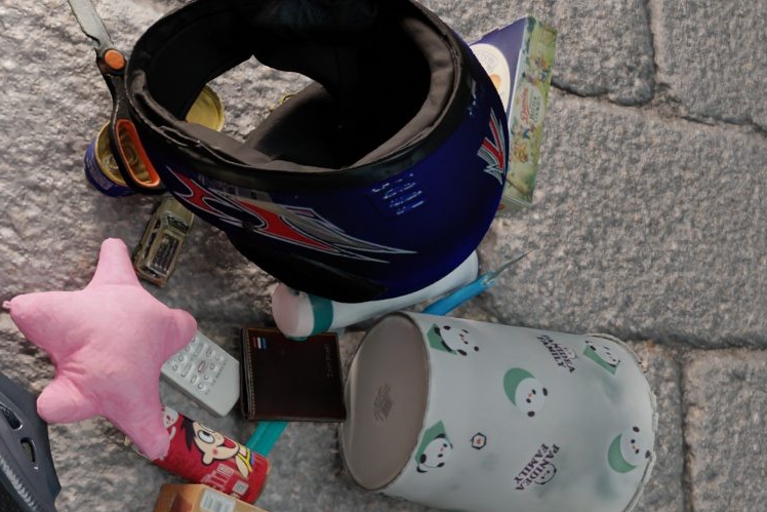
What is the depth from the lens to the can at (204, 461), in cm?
88.8
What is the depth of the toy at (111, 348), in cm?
82.4
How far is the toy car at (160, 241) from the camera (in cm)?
91.1
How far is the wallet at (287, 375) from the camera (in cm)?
95.8
